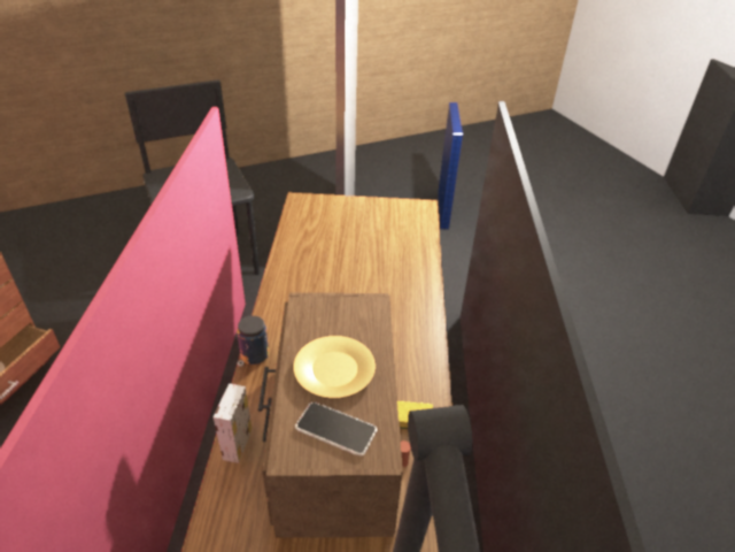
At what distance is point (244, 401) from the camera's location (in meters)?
1.383

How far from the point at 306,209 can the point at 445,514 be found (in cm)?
175.1

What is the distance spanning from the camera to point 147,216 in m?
1.602

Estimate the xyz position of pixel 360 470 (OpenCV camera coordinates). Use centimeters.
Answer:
(-1.4, 37.6, 113.0)

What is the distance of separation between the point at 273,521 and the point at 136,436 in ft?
1.834

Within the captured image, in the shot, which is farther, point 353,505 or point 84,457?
point 84,457

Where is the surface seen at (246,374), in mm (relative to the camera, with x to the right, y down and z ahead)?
(-336, 273, 1624)

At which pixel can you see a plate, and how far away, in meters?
(334,366), 1.329 meters

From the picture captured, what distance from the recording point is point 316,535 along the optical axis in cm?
127.0

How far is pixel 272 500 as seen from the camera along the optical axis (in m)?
1.176

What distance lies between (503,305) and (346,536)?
2.811 ft

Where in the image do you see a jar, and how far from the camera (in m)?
(253, 339), 1.583 m

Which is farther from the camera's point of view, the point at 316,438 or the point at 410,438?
the point at 316,438

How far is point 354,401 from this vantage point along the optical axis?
1.258m

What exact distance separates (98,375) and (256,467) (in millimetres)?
425

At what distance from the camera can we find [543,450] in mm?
1307

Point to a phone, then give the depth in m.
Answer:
(337, 428), 1.195 m

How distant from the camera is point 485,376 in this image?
2046mm

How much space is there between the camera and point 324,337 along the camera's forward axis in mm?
1382

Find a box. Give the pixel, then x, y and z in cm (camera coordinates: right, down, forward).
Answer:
[233,422], at (-30.4, 33.3, 132.9)
